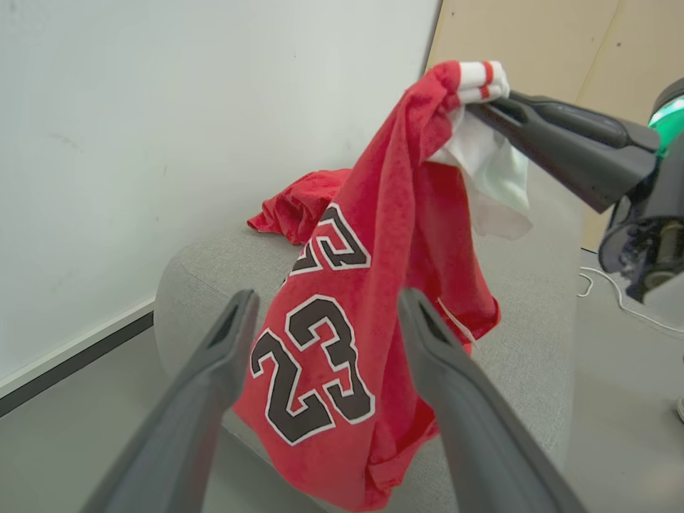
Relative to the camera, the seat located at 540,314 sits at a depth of 48.3 cm.
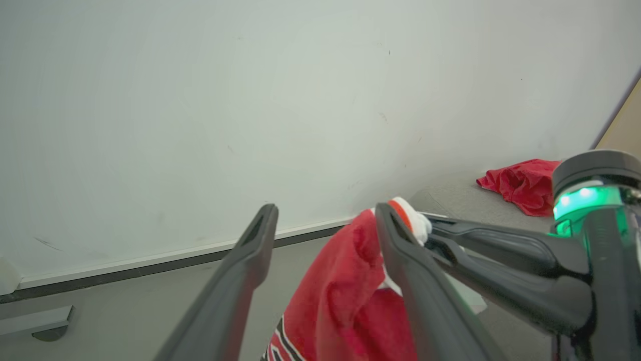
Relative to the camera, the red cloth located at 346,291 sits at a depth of 11.1 cm.
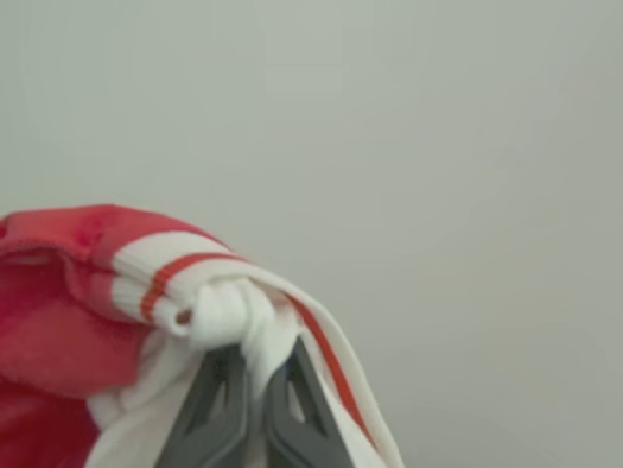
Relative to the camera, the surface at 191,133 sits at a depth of 62.2 cm.
